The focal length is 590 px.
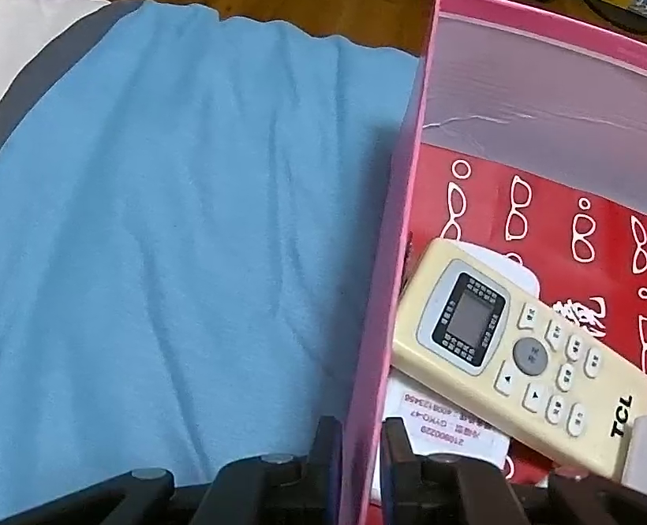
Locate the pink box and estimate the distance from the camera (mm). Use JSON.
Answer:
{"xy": [622, 68], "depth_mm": 249}

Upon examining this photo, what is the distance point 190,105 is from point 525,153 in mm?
187

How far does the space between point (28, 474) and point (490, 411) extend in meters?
0.178

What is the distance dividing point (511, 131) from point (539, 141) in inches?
0.64

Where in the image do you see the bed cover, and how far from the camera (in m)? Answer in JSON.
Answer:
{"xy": [110, 247], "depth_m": 0.264}

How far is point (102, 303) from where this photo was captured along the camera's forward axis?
0.810ft

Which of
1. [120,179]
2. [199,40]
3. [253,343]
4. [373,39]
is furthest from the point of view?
[373,39]

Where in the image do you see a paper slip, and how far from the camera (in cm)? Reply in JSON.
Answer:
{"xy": [445, 426], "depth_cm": 20.7}

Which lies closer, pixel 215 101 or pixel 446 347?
pixel 446 347

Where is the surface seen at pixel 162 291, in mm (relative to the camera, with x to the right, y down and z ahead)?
(-71, 12, 254)

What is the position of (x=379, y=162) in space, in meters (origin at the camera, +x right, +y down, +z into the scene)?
(0.029, -0.053, 0.311)

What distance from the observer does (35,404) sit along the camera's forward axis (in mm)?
217

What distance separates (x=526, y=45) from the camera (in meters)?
0.253

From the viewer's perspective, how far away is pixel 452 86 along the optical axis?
0.914 ft

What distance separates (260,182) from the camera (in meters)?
0.296

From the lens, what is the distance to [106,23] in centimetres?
36.7

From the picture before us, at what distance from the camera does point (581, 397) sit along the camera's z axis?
0.686 feet

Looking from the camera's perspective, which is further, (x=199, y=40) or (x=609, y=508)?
(x=199, y=40)

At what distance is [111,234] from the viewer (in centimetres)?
26.7

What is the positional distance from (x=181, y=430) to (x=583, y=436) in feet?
0.508

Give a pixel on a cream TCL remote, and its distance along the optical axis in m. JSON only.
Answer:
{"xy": [520, 350], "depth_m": 0.213}
